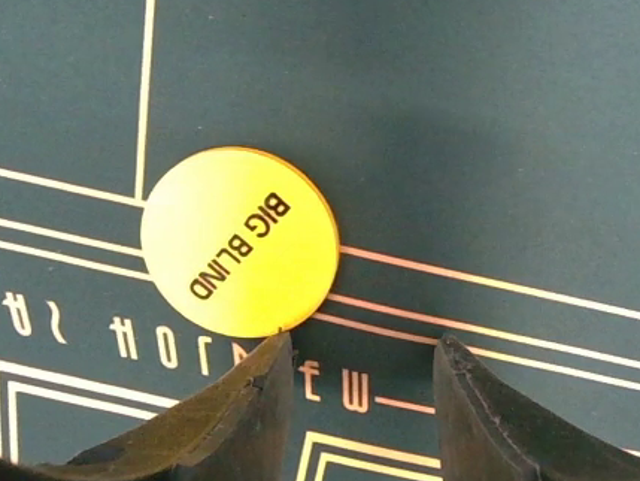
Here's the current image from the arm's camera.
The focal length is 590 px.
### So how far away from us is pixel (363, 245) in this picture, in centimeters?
14.1 cm

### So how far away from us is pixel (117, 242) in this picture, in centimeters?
15.0 cm

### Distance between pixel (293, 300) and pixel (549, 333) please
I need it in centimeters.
6.5 cm

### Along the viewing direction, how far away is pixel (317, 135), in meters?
0.134 m

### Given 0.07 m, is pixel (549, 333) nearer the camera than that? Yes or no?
No

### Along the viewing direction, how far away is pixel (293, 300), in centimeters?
14.5 cm

